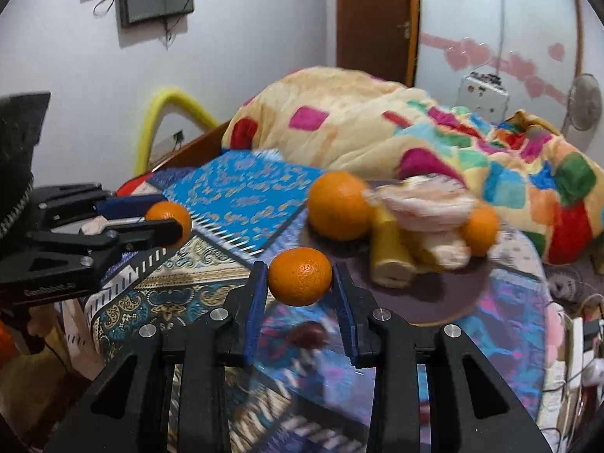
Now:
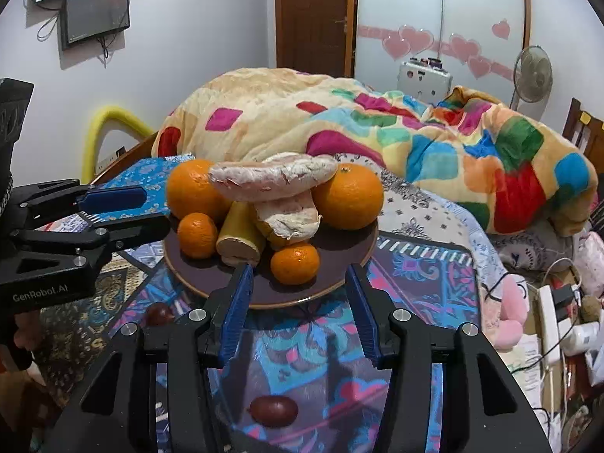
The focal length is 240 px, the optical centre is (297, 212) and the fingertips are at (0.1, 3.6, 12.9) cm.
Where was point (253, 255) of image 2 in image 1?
[407, 277]
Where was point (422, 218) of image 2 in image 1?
[511, 250]
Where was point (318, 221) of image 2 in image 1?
[468, 253]
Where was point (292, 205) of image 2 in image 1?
[450, 237]
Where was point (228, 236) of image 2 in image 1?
[394, 260]
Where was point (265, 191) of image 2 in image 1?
[439, 225]
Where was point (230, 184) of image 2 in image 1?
[412, 216]
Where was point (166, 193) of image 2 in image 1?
[311, 206]
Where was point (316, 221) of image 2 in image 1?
[467, 253]
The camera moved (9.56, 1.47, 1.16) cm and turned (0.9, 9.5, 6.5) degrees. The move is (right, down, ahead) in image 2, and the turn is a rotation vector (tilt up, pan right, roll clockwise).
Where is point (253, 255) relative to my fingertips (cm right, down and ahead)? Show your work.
In image 1: (407, 277)
Lens distortion: too large to triangulate
Depth by eye ≈ 16.8 cm
Right of the camera = (x − centre x) × depth ÷ focal length = (253 − 297) × 16.8 ÷ 240 = -3.1 cm
Down from the camera = (y − centre y) × depth ÷ focal length = (255 − 212) × 16.8 ÷ 240 = 3.0 cm
Offset = (right, down, depth) − fingertips = (-3.1, 3.0, 16.8) − (0.1, 3.6, 12.9) = (-3.2, -0.6, 3.9) cm
Between the fingers? no
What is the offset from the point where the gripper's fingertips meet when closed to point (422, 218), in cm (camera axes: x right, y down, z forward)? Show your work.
In image 1: (511, 250)
Lens distortion: too large to triangulate
Depth by eye ≈ 22.2 cm
Right of the camera ≈ 12.9 cm
Down from the camera ≈ 0.7 cm
Offset = (right, down, depth) − fingertips = (12.9, 0.7, 22.2) − (0.1, 3.6, 12.9) = (12.8, -2.9, 9.3) cm
Between the fingers? no
